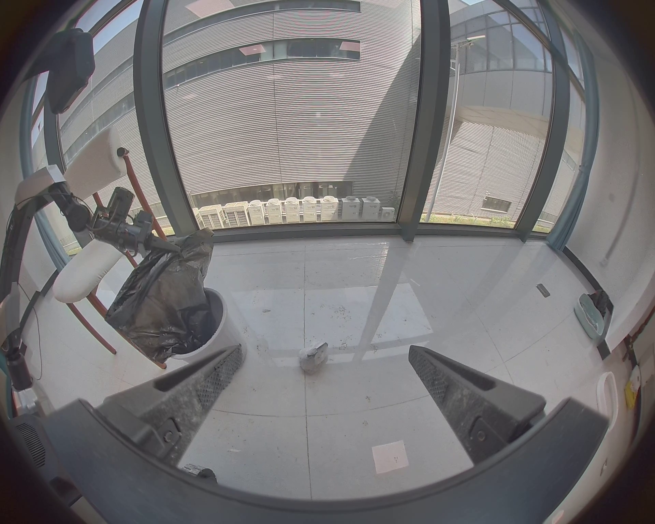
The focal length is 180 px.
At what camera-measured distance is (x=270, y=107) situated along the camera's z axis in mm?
700

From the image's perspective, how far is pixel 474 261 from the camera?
3.196ft

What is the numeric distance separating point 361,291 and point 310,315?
25.7cm

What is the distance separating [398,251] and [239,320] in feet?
3.046

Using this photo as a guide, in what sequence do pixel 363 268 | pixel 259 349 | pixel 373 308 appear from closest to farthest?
1. pixel 259 349
2. pixel 373 308
3. pixel 363 268

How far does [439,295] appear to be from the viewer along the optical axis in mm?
772

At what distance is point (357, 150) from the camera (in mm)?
888

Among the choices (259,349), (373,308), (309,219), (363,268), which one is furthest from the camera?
(309,219)

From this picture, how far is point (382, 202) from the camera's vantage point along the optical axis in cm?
109.7

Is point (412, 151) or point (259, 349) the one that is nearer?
point (259, 349)

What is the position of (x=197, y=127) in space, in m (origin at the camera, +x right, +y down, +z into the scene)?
(-0.728, -0.761, 0.689)

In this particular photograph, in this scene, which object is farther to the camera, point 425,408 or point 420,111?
point 420,111

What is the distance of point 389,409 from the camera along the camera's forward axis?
43.1cm

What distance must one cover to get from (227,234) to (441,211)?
5.003 feet

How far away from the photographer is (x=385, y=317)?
27.23 inches

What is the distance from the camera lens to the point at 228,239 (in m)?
1.066

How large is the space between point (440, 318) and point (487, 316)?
0.288 metres

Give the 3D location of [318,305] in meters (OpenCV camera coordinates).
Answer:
(-0.040, 0.176, 0.735)

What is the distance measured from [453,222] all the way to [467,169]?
0.431 m

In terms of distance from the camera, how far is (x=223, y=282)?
0.818m

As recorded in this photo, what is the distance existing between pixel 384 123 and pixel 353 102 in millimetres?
204

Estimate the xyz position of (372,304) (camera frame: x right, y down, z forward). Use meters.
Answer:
(0.192, 0.174, 0.741)

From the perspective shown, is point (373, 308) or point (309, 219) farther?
point (309, 219)
